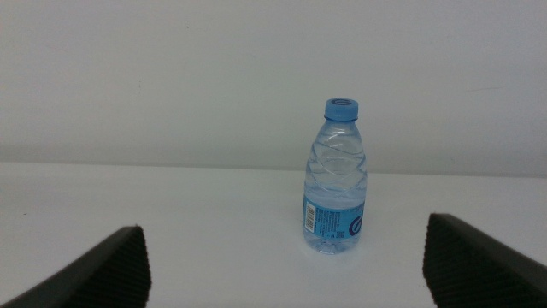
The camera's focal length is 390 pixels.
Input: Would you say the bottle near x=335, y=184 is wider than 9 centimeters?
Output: no
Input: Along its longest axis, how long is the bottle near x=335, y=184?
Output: Physically, the bottle near x=335, y=184 is about 16.1 centimeters in length.
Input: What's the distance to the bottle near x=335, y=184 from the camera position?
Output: The depth at the bottle near x=335, y=184 is 37.0 centimeters.
